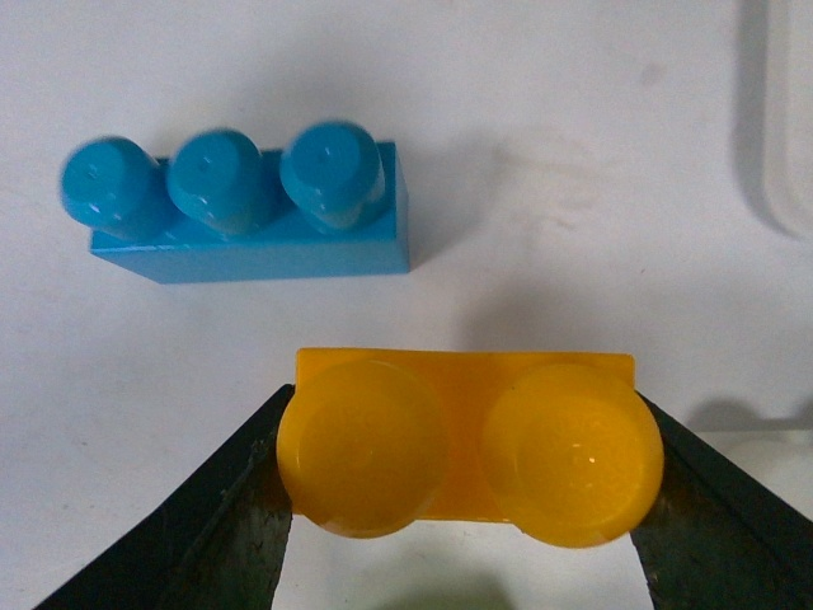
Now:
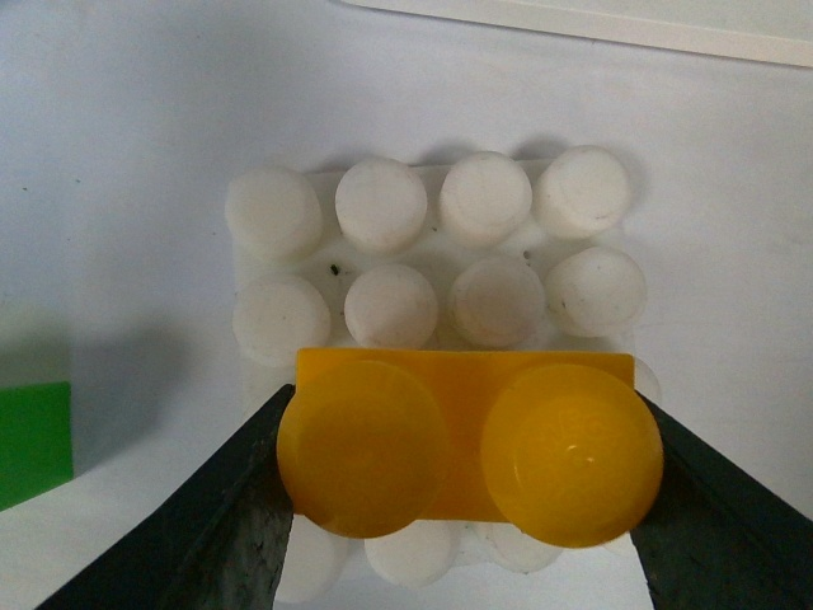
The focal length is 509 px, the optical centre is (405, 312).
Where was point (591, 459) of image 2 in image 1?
moved
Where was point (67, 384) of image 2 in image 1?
out of view
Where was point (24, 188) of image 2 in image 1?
hidden
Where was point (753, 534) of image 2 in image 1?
on the gripper
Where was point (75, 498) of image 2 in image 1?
out of view
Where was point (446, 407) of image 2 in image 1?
moved
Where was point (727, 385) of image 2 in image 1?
out of view
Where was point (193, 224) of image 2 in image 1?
hidden
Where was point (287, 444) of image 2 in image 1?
on the gripper
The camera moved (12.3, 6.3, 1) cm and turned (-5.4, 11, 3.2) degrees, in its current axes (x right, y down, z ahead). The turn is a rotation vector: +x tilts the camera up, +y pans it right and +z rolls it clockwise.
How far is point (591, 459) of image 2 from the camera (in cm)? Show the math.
Match in image 1: it moved, so can't triangulate
Depth ≈ 7.3 cm
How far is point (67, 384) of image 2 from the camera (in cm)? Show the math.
Match in image 1: out of view, so can't triangulate
Depth ≈ 15.8 cm
